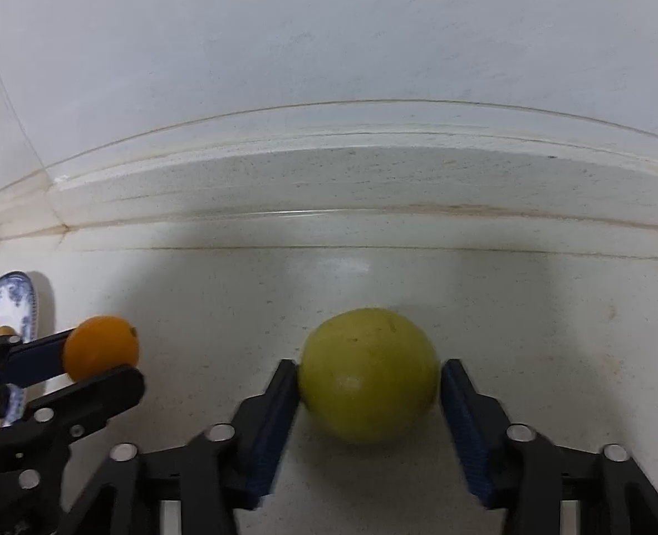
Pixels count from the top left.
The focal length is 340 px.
Quick one: depth of point 401,161, in mm? Just the number. Answer: 167
Which one is closer to the lens, point 574,250 or point 462,520, in this image? Answer: point 462,520
Please tell me the depth of point 276,262 as seen from the camera. Measure in mm. Just the number. Answer: 183
Distance of point 101,240 from the lens, in mm? Just the number. Answer: 230
Kindly provide the distance between point 462,520 and point 463,29. Measure in mm. Just the number. Answer: 201
What's nearer the camera in this picture, point 423,167 or point 463,29? Answer: point 463,29
I'm wondering how far point 101,240 is from point 276,262. Measure in mm. Just the number. Answer: 162
